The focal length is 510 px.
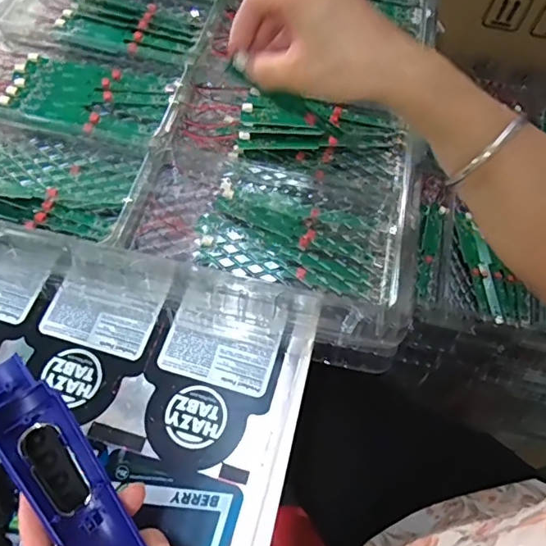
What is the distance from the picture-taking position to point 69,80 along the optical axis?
453mm

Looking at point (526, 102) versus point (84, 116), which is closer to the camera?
point (84, 116)

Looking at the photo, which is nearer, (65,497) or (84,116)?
(65,497)

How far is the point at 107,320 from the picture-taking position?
1.290 ft

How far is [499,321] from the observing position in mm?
569

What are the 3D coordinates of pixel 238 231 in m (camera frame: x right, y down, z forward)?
(-0.028, -0.033, 0.405)

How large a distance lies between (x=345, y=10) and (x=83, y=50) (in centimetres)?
30.3

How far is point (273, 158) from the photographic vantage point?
1.463ft

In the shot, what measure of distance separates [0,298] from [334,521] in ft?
1.478

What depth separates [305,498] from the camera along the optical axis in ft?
1.983

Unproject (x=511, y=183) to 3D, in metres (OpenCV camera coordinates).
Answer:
(0.148, -0.056, 0.323)

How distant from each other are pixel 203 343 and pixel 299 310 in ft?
0.250

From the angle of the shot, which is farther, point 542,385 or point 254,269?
point 542,385

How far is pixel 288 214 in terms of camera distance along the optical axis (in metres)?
0.416

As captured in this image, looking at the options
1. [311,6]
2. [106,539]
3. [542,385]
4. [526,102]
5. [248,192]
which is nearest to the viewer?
[106,539]

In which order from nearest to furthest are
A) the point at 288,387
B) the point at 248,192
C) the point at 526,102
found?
the point at 288,387 → the point at 248,192 → the point at 526,102

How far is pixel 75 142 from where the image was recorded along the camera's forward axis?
434mm

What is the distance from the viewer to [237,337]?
388mm

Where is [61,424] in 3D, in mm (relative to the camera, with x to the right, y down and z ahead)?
(-119, 85, 287)

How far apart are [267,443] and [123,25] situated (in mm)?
420

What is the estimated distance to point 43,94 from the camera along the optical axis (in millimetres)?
445

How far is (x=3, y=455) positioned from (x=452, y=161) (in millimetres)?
310

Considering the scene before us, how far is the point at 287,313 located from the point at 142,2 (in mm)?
375
